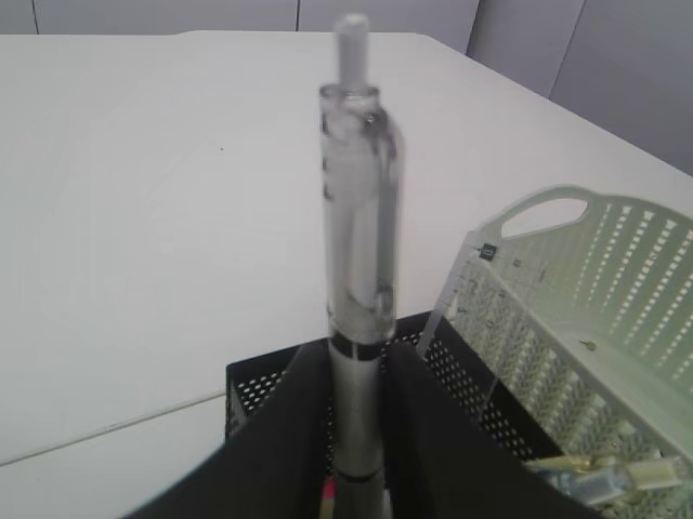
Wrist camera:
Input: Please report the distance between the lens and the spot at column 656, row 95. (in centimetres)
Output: Approximately 84.0 centimetres.
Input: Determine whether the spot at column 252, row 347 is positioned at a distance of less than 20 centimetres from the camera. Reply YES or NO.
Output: NO.
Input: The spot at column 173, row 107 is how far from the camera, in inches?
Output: I'd say 21.0 inches.
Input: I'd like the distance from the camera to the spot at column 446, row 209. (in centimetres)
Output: It's roughly 45.1 centimetres from the lens.
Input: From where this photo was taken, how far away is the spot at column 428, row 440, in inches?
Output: Close to 3.1 inches.
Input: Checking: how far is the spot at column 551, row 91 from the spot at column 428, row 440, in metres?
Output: Best guess: 1.085 metres.
